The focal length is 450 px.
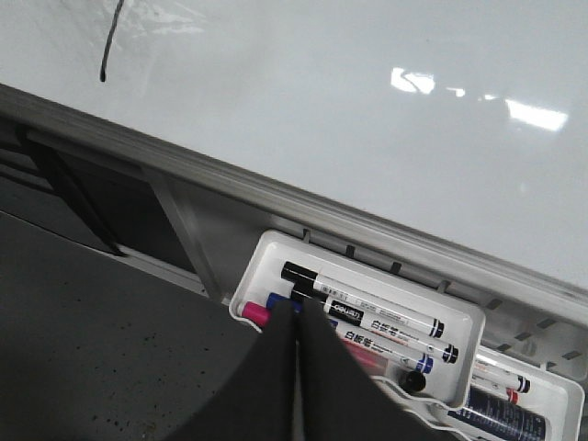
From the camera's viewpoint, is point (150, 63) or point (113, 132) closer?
point (150, 63)

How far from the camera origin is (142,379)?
3.284 feet

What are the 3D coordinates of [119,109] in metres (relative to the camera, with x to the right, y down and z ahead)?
(-0.109, -0.062, 0.277)

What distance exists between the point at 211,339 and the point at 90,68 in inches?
33.87

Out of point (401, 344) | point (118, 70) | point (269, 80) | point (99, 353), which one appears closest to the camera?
point (269, 80)

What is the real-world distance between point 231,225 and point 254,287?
7.1 centimetres

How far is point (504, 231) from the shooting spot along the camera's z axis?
230 millimetres

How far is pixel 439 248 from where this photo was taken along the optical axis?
0.243 m

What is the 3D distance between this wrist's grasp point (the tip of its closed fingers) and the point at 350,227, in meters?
0.140

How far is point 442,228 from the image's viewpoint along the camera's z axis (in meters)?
0.240

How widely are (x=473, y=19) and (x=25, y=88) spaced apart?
27.1cm

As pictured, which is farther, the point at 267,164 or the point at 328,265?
the point at 328,265

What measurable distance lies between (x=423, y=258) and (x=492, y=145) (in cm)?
6.8

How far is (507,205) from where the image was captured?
0.741ft

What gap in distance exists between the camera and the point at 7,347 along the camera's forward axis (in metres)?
1.048

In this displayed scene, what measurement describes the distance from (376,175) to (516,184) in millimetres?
68

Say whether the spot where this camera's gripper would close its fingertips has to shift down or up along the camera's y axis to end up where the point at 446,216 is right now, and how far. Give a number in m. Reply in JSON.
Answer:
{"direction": "up", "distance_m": 0.029}

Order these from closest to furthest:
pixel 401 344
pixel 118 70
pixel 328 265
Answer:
1. pixel 118 70
2. pixel 401 344
3. pixel 328 265

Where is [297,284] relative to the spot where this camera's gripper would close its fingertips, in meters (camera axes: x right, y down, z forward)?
(-0.001, 0.033, 0.278)

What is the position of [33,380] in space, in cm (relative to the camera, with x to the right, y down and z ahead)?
(-58.8, 37.8, 100.9)

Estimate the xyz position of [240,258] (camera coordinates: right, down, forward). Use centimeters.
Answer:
(-6.5, 5.4, 50.5)

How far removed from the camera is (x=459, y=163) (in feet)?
0.743

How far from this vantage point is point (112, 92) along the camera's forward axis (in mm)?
275

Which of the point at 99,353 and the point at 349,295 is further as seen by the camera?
the point at 99,353

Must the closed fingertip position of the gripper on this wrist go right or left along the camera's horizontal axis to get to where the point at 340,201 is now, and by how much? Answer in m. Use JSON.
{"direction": "right", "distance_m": 0.023}

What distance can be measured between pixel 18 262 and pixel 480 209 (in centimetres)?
122.6

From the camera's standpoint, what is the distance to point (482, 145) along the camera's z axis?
0.221 metres
